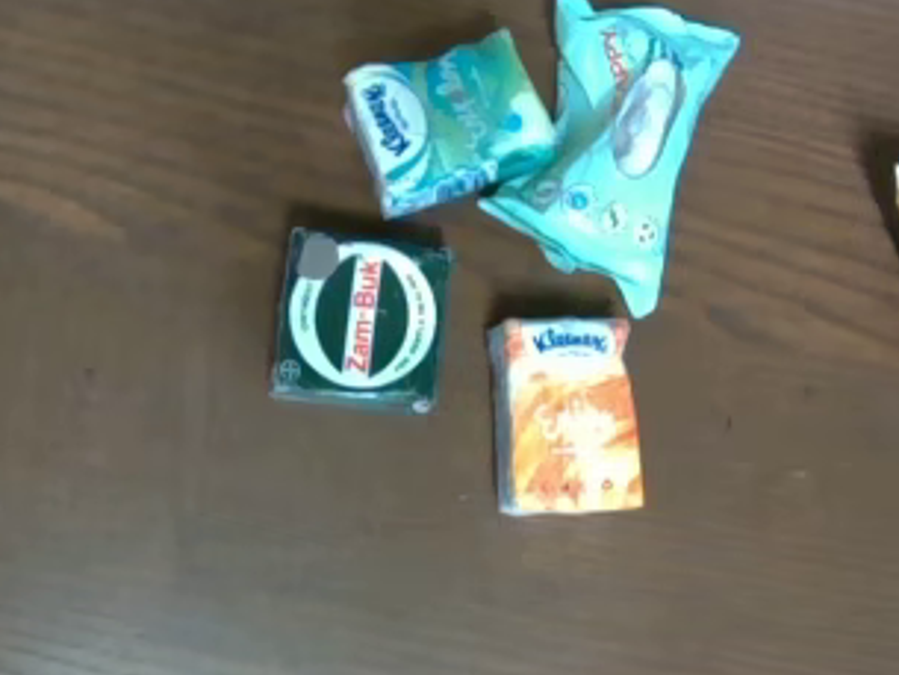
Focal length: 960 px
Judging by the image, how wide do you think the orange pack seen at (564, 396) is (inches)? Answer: 2.0 in
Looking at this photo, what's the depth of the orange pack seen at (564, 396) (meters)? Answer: 0.357 m
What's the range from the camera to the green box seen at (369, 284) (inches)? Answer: 14.3 in
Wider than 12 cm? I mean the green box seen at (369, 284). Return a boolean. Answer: false
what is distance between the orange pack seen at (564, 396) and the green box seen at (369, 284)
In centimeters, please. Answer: 8.4 cm
